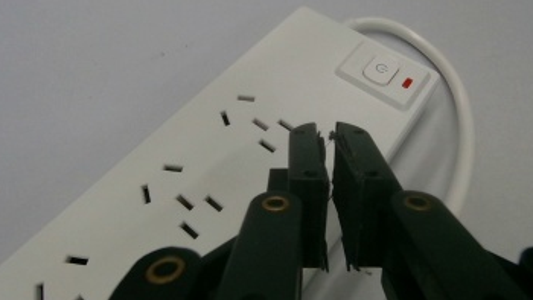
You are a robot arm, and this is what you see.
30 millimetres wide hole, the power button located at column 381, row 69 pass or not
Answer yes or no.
Yes
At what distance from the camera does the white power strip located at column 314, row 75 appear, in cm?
15.7 centimetres
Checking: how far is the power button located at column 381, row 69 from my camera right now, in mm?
157 millimetres
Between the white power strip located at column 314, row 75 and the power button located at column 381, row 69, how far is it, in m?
0.032 metres
